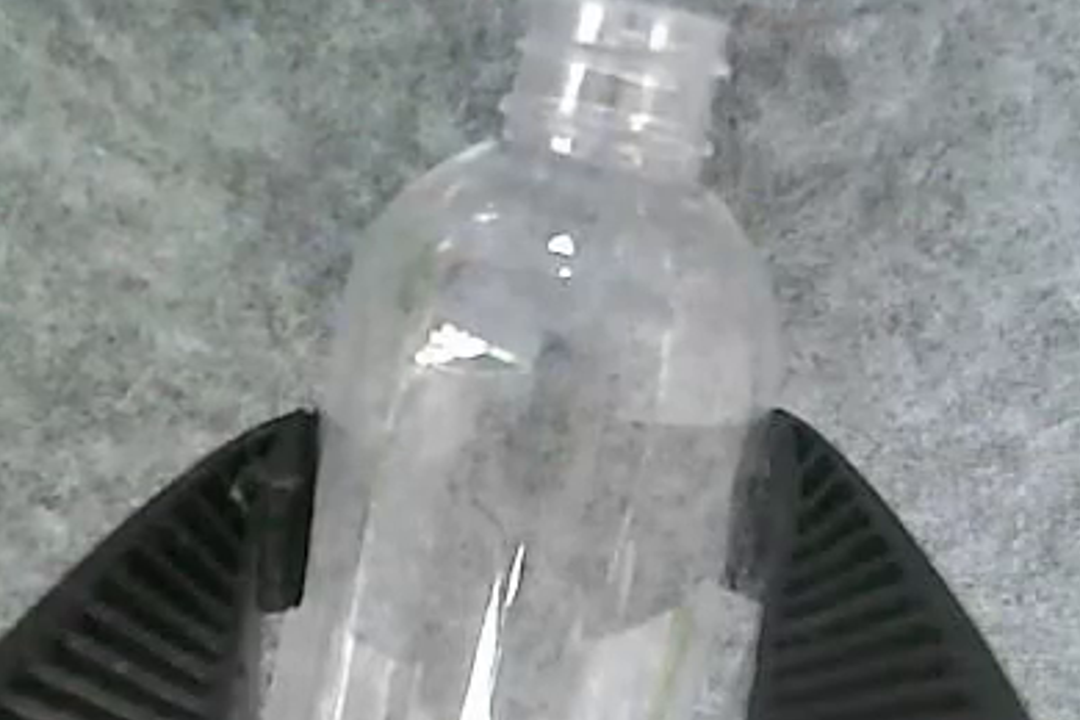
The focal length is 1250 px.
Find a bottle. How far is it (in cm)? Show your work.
Location: (502, 646)
Opposite edges: (324, 434), (730, 511)
Size in pixels = √((730 − 324)² + (511 − 434)²) = 413 px
Physical size ≈ 4.6 cm
Depth = focal length × physical size / size in pixels = 1250 × 4.6 / 413 = 13.9 cm
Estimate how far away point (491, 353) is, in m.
0.132
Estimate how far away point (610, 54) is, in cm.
13.3
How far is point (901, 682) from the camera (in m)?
0.092
